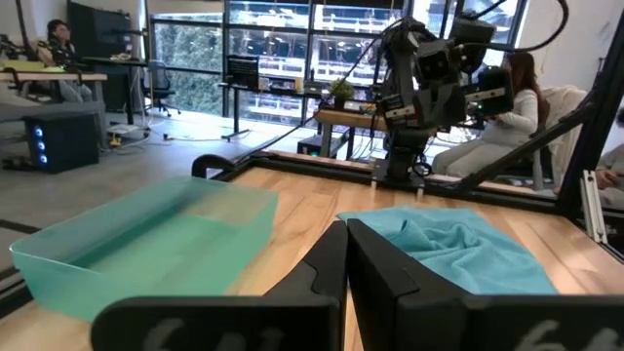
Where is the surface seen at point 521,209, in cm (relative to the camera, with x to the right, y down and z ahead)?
(46.6, 6.8, 70.7)

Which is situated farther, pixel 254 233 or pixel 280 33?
pixel 280 33

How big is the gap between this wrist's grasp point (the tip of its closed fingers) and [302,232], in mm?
410

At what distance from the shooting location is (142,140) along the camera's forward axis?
4.458m

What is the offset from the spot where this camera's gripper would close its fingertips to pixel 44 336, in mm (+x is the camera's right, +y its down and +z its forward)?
(-253, 122, 171)

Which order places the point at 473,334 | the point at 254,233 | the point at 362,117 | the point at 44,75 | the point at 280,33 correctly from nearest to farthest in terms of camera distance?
the point at 473,334 → the point at 254,233 → the point at 362,117 → the point at 44,75 → the point at 280,33

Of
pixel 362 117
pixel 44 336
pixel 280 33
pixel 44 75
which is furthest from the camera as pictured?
pixel 280 33

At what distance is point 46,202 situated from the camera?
99.03 inches

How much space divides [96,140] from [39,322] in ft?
12.574

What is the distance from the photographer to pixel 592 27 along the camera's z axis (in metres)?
3.296

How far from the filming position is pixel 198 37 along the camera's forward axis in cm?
458.9

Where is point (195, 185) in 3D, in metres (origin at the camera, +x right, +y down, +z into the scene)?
(-0.199, 0.011, 0.524)

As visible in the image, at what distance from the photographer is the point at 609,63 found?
0.607 m

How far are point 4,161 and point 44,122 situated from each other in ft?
2.236

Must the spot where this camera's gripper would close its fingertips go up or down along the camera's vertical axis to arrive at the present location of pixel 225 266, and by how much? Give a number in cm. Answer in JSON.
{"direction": "down", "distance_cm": 7.9}

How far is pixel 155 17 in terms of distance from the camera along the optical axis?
467.3cm

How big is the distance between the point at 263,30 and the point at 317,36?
2.513 feet

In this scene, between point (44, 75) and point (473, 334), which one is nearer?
point (473, 334)

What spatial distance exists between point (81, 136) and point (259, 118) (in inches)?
87.51

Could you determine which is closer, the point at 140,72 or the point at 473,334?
the point at 473,334

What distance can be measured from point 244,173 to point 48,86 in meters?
3.829

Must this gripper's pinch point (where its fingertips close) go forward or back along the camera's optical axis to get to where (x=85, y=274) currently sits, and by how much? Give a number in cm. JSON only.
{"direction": "forward", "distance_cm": 17.1}

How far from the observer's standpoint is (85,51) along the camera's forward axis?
3857mm

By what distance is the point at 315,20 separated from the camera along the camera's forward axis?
411.0 centimetres

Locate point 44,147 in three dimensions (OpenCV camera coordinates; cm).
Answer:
(-262.9, -30.6, 303.3)

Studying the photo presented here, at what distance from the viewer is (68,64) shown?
132.68 inches

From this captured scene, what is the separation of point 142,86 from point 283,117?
2208 mm
